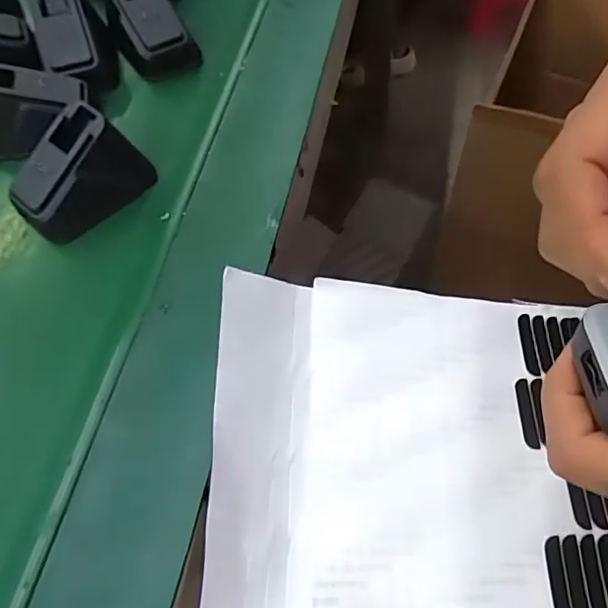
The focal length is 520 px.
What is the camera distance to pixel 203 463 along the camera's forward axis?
0.754ft

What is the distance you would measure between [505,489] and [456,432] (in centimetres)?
3.5

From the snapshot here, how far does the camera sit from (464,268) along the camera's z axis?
723mm

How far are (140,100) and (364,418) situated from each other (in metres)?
0.260

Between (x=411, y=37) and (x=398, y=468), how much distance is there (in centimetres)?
144.8

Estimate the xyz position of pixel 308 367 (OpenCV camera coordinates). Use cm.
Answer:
(0.3, 3.1, 25.3)

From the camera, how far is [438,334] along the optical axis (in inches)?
10.76

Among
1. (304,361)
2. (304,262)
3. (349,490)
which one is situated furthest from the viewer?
(304,262)

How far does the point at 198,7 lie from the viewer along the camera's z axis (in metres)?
0.400

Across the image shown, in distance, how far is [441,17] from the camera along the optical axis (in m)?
1.412

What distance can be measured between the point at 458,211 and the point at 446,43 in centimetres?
105.9

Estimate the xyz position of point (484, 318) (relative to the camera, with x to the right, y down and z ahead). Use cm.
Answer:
(10.3, 0.9, 28.4)

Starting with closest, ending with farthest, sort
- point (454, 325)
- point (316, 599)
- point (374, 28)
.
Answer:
1. point (316, 599)
2. point (454, 325)
3. point (374, 28)

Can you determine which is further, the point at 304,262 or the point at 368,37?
the point at 368,37

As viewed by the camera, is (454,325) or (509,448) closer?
(509,448)

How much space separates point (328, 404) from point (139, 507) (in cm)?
9.2

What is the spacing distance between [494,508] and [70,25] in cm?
37.4

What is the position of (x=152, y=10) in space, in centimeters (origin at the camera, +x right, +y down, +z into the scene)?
(-9.3, -18.4, 34.8)

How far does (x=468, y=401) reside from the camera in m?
0.258

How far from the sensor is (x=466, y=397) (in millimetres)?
258

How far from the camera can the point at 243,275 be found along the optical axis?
10.20 inches

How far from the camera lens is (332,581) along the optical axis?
0.206m

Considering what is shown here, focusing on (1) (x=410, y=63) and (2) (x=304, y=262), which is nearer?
(2) (x=304, y=262)
